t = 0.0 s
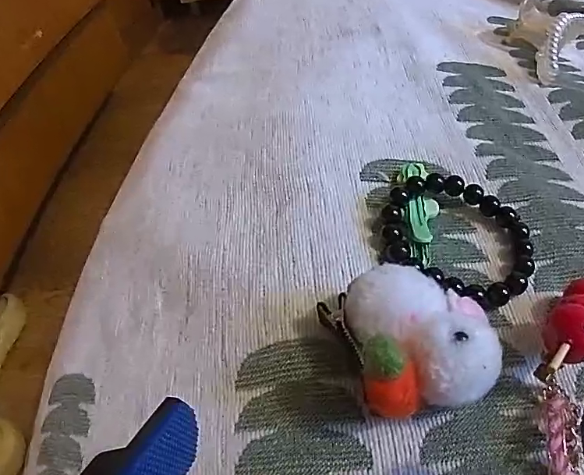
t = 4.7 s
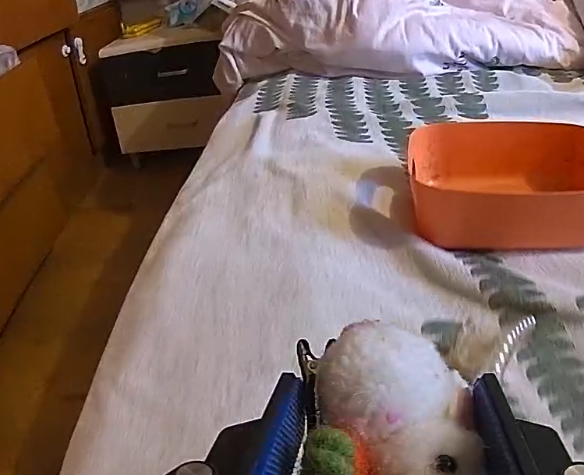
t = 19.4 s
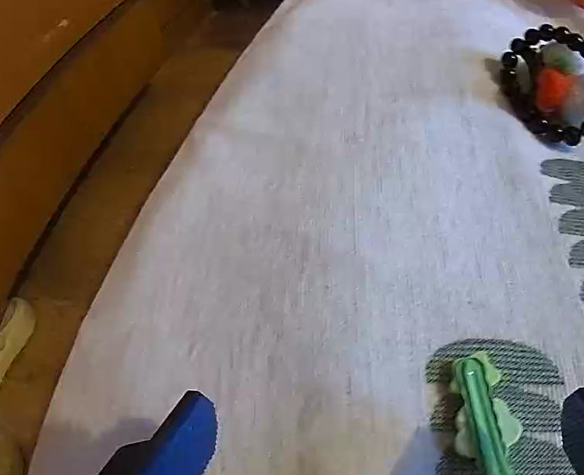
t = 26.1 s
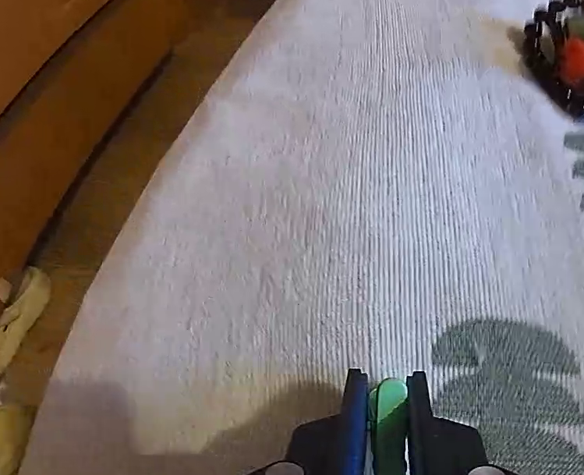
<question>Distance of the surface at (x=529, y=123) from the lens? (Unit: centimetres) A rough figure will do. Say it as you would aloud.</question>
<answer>Eighteen centimetres.</answer>
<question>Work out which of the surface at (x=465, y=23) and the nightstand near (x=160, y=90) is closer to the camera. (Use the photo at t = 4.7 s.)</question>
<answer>The surface at (x=465, y=23).</answer>
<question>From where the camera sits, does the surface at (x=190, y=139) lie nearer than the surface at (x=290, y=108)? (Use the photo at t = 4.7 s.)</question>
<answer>No.</answer>
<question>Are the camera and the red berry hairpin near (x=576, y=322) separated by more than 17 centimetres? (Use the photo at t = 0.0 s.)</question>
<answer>No.</answer>
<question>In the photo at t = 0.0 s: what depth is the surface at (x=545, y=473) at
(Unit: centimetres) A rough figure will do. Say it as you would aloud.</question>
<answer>Thirteen centimetres.</answer>
